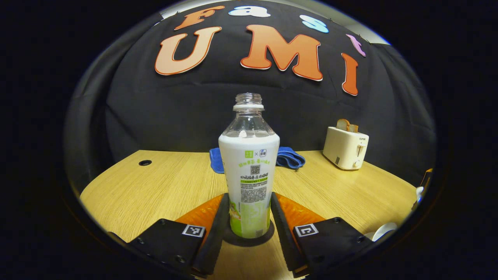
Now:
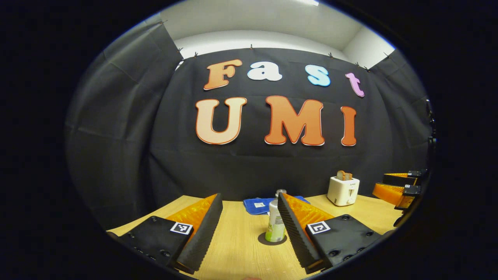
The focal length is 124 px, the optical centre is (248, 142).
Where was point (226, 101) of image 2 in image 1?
[196, 32]
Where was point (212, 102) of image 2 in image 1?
[179, 36]
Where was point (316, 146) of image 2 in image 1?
[312, 81]
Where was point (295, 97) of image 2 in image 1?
[285, 30]
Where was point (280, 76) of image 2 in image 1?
[268, 15]
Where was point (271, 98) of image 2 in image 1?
[254, 25]
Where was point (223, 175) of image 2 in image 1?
[181, 114]
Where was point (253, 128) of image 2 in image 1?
[225, 52]
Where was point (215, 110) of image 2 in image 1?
[181, 42]
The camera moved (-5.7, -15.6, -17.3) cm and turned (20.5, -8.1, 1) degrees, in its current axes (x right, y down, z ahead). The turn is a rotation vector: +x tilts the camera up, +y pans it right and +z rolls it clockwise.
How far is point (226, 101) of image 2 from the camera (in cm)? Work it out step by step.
Match in image 1: (196, 32)
Lens distortion: too large to triangulate
Depth ≈ 67.6 cm
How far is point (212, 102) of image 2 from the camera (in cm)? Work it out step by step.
Match in image 1: (179, 36)
Lens distortion: too large to triangulate
Depth ≈ 68.2 cm
